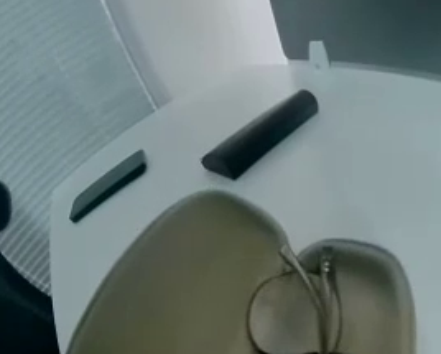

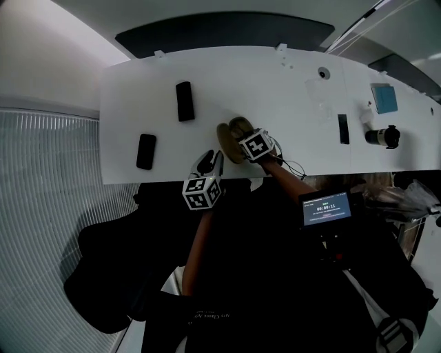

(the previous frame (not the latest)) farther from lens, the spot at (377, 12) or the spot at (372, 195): spot at (377, 12)
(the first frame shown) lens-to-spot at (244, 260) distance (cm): 14.8
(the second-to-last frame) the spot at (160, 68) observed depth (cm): 69.9
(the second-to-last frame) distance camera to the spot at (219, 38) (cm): 72.9
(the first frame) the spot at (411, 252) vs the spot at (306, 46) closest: spot at (411, 252)
